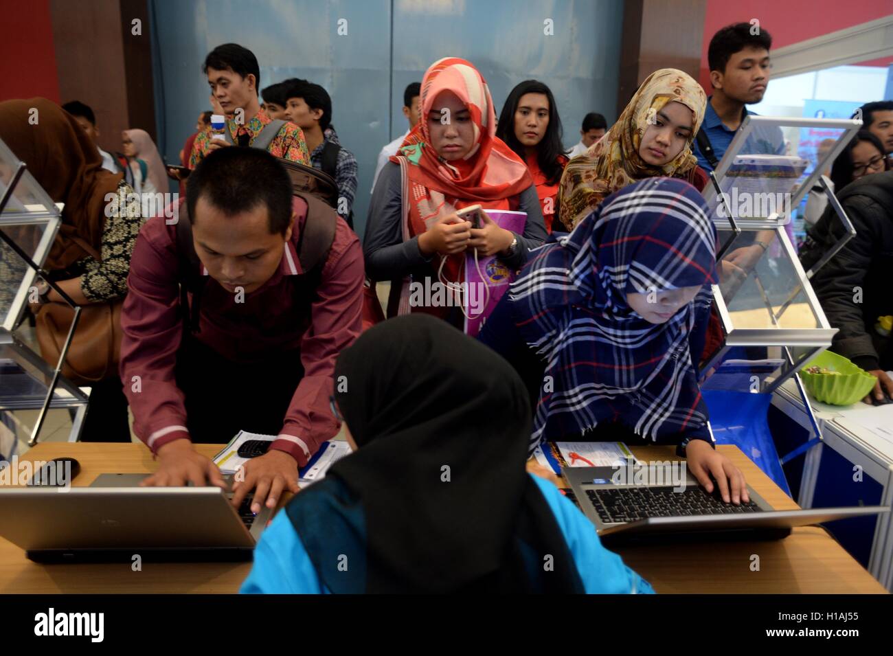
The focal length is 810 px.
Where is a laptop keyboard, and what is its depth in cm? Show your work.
Position in the image: (661, 503)
Edges: (589, 501), (761, 507)
Size in pixels = sqrt((761 - 589)^2 + (507 - 501)^2) = 172 px
Real size ≈ 25.1 cm
Depth = focal length * real size / size in pixels = 810 * 25.1 / 172 = 118.2 cm
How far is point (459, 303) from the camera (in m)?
1.701
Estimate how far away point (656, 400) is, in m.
1.386
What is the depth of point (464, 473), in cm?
82.5
